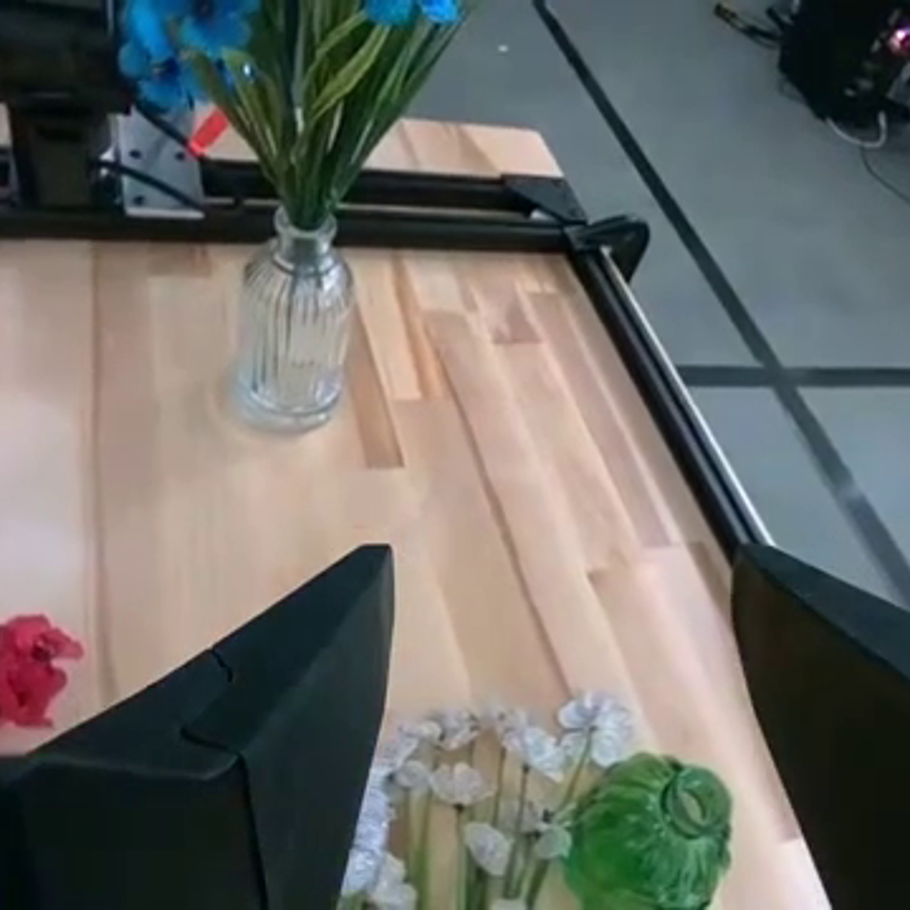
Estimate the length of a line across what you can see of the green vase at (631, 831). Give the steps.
True span ≈ 6.7 cm
Edges: (570, 831), (731, 831)
Span in the image = 731 − 570 = 161 px
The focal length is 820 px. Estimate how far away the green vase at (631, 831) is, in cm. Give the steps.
Depth = focal length × true span ÷ span in the image = 820 × 6.7 ÷ 161 = 34.1 cm
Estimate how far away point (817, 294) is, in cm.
234.6
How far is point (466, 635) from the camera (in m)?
0.426
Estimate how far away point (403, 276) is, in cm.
59.6
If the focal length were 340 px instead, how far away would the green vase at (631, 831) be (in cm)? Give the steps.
Depth = focal length × true span ÷ span in the image = 340 × 6.7 ÷ 161 = 14.1 cm
